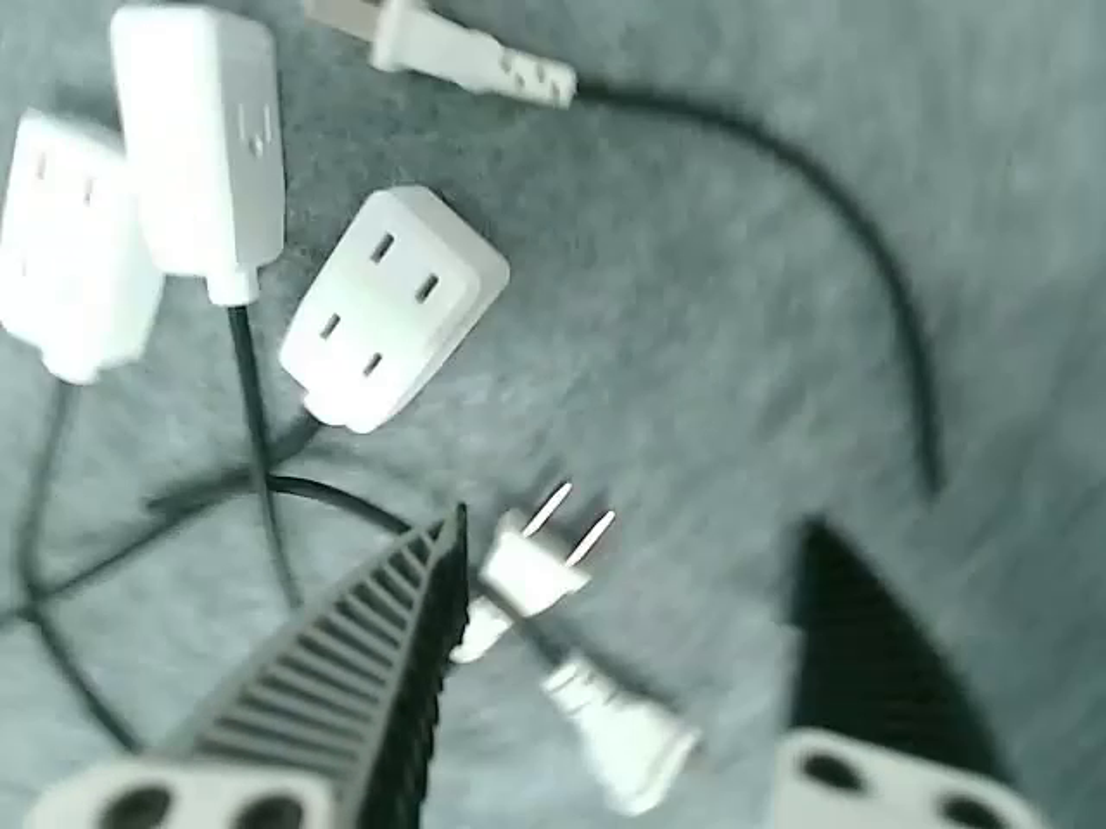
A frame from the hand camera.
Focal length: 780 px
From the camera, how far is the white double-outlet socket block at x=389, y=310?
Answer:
Around 15.1 centimetres.
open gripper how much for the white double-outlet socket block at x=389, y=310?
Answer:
Best guess: 3.0 centimetres.
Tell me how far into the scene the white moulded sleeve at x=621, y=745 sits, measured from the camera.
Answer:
Maybe 19.1 centimetres.
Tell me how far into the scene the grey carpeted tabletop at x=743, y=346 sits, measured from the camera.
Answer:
It's about 15.8 centimetres away.
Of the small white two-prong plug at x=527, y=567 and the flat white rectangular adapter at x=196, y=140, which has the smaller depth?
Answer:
The flat white rectangular adapter sits closer.
